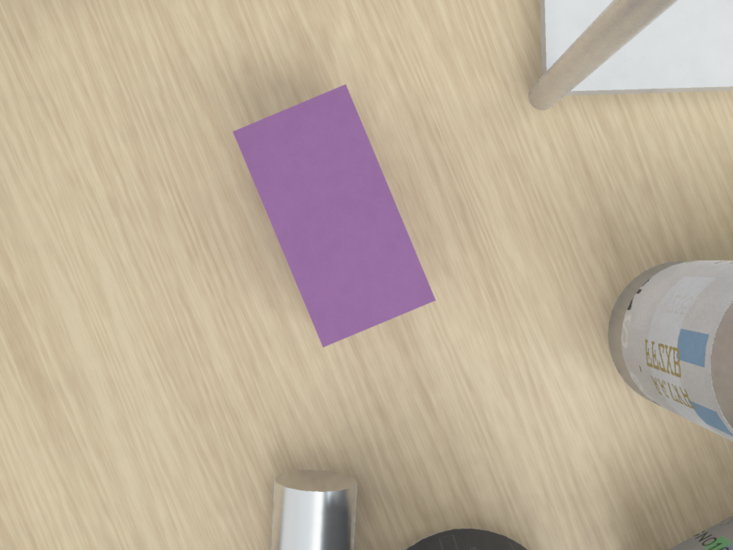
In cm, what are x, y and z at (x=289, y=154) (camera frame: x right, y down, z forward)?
(-2.1, -3.4, 23.1)

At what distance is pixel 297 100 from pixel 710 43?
0.138m

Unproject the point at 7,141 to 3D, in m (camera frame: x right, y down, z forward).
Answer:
(-0.122, -0.045, 0.281)

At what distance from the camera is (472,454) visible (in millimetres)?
282

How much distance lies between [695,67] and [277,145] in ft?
0.473

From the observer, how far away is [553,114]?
28.1 centimetres

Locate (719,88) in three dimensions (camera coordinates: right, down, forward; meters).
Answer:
(0.118, -0.062, 0.276)

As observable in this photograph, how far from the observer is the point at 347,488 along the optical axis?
261 mm

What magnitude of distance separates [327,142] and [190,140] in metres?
0.071

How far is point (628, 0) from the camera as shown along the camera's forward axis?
0.572 feet

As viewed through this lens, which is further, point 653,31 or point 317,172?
point 653,31

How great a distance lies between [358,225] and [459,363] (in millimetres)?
75

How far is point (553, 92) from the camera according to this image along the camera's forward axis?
0.831ft

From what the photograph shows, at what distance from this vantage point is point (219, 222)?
11.07 inches

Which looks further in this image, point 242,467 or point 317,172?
point 242,467

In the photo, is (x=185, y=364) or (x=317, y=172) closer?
(x=317, y=172)

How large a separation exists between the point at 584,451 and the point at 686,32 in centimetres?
14.4

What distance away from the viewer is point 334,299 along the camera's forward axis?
0.758ft

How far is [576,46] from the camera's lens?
0.217 metres

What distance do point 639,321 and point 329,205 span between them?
10.1cm

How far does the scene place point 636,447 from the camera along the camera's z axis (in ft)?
0.926
